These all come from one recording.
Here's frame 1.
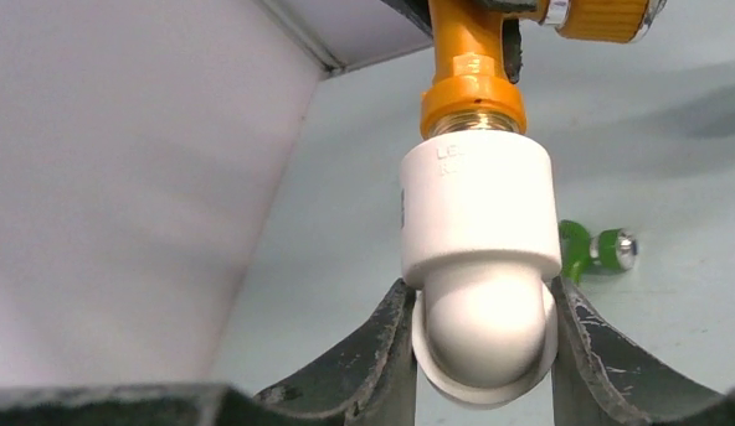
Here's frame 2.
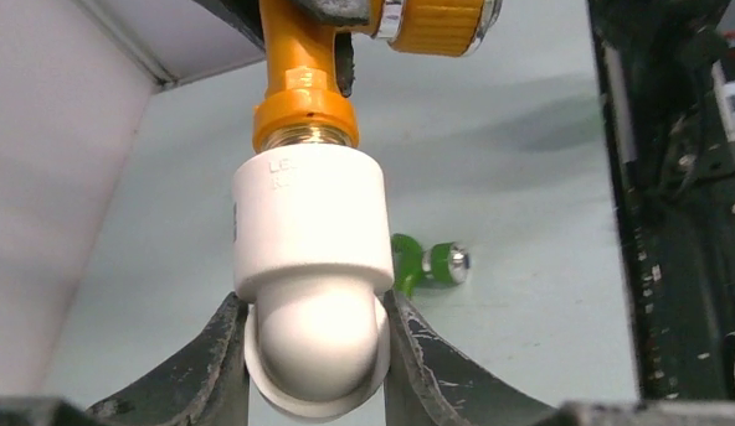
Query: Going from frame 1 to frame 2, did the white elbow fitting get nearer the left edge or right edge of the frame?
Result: left edge
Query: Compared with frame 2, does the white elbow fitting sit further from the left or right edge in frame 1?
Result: left
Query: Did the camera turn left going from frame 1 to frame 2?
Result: no
